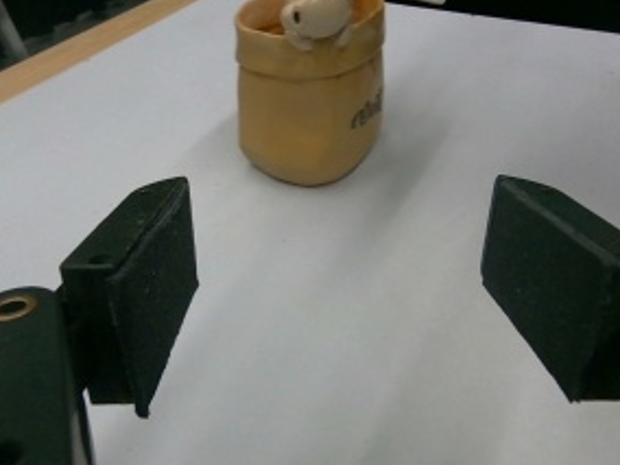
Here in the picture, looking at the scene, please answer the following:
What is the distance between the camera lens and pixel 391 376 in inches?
6.85

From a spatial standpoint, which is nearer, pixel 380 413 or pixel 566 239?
pixel 566 239

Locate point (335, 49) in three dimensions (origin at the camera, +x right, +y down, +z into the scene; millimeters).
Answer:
(11, -78, 202)

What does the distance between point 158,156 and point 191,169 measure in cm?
2.7

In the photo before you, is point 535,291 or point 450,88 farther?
point 450,88

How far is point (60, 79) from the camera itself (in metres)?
0.362

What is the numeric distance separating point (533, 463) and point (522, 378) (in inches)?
1.17

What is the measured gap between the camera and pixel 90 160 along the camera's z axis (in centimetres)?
28.4

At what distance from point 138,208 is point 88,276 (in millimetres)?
25

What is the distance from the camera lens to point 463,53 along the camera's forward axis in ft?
1.131

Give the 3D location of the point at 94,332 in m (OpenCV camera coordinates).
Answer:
(-0.035, 0.016, 0.076)

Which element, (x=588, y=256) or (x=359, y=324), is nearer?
(x=588, y=256)

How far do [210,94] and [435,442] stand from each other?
0.264 m

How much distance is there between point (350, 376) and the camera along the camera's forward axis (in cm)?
17.5

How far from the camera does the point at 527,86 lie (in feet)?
1.011

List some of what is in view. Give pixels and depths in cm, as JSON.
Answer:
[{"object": "tan ceramic pot", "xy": [315, 101], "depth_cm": 21.7}]

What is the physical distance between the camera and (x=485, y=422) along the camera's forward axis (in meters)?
0.160

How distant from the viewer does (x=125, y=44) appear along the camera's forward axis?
0.403 m
